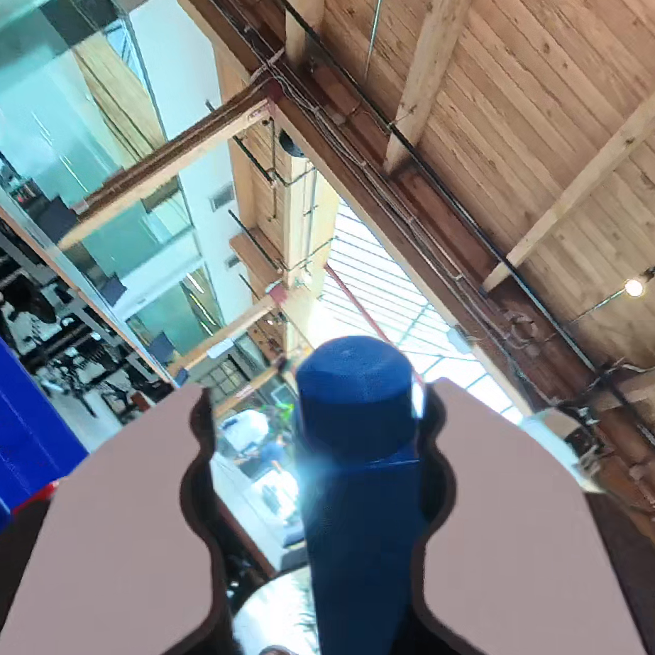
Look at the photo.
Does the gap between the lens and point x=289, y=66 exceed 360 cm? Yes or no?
yes
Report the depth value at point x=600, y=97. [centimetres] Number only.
322.7
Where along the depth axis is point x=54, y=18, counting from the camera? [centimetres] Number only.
546.3
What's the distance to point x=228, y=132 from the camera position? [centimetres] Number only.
515.1
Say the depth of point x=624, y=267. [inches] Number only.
146.2
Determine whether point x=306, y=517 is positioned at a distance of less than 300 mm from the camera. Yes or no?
yes
